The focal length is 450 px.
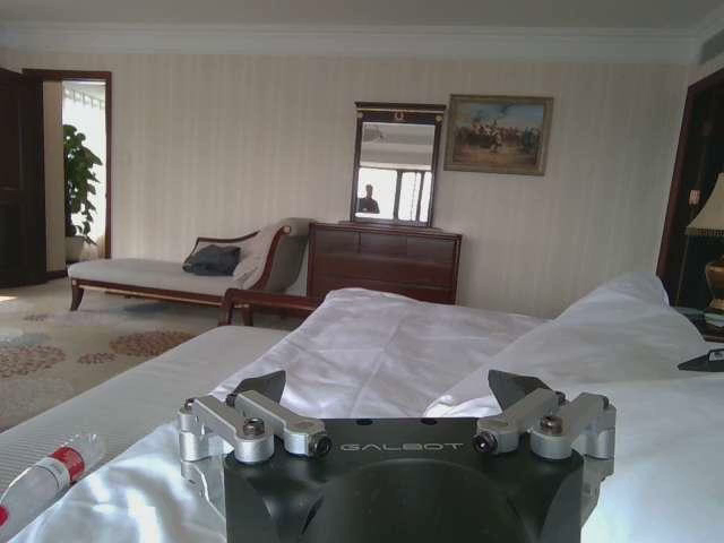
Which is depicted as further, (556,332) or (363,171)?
(363,171)

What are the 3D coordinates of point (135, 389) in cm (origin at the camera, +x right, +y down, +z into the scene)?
(-62.4, 30.7, 120.8)

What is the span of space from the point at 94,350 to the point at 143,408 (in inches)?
78.60

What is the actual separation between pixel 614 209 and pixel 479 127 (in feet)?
4.142

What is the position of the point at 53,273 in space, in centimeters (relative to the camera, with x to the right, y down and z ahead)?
(-328.5, -4.3, 467.4)

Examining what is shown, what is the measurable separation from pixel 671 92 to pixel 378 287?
2.674 m

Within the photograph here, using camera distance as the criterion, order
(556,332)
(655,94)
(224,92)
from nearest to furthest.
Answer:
1. (556,332)
2. (655,94)
3. (224,92)

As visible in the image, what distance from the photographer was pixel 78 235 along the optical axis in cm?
490.7

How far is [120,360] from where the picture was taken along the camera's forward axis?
2.628m

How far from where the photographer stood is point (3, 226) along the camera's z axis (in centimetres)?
413.5

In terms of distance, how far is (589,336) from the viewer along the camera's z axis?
0.898 m

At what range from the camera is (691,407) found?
1.247 feet

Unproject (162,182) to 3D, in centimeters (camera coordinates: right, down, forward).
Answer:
(-187.7, -88.1, 412.5)

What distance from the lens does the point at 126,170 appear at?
4172mm

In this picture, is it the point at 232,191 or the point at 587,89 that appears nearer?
the point at 587,89

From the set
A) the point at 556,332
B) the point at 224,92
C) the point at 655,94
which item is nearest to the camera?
the point at 556,332

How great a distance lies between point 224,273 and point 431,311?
235.2cm

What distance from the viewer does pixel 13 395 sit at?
207.5cm

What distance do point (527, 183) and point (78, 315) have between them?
3.726 metres

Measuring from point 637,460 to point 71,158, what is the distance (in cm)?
553.6

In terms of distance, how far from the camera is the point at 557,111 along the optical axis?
3.502 m

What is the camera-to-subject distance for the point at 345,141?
12.487ft

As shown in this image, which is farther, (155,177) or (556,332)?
(155,177)
